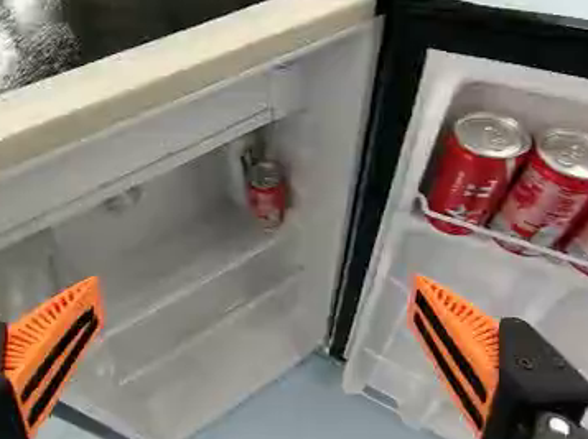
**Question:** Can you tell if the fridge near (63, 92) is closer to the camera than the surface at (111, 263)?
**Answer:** yes

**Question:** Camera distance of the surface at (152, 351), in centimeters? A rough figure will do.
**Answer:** 72 centimeters

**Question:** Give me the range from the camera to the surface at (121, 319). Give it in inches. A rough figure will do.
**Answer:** 22 inches

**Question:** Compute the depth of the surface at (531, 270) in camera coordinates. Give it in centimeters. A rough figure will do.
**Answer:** 38 centimeters

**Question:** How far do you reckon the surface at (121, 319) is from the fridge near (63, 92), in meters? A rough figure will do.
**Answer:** 0.40 meters

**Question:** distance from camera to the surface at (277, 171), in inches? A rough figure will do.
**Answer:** 24 inches

